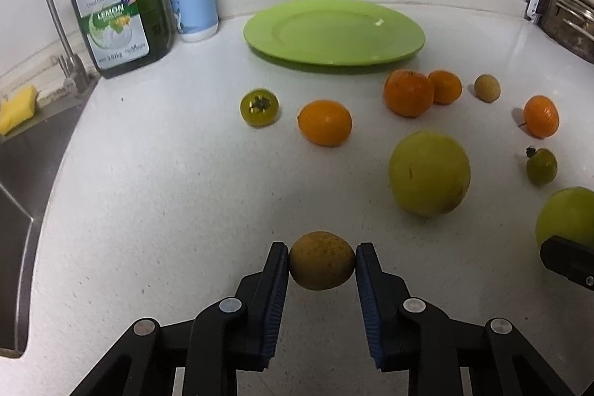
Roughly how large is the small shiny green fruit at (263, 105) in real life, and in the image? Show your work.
Actual span ~ 3.0 cm
Endpoints: (242, 116), (277, 99)
Span in the image = sqrt((277 - 242)**2 + (116 - 99)**2) = 39 px
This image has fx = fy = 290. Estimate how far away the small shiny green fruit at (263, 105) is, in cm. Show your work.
Distance from the camera = focal length * actual span / span in the image = 290 * 3.0 / 39 = 22.3 cm
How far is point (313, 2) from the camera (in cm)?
37.9
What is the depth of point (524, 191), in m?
0.19
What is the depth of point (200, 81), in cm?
27.3
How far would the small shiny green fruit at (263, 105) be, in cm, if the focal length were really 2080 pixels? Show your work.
Distance from the camera = focal length * actual span / span in the image = 2080 * 3.0 / 39 = 160.0 cm
